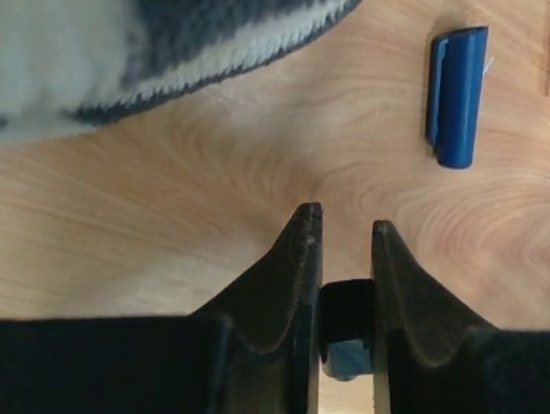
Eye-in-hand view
1. what's the real distance pixel <16, 207> to pixel <321, 336>
Answer in mm. Roughly is fine.
74
2. what's the real distance pixel <456, 410> to pixel <305, 49>
Answer in mm. Roughly is fine.
118
3. what's the real distance pixel <398, 347> to pixel <386, 254>
Answer in mm. Roughly is fine.
44
4. Estimate depth: pixel <386, 254>. Answer in mm. Roughly is fine.
111
5. If you measured from the camera, would pixel <16, 207> or pixel <456, 410> be closer?
pixel <456, 410>
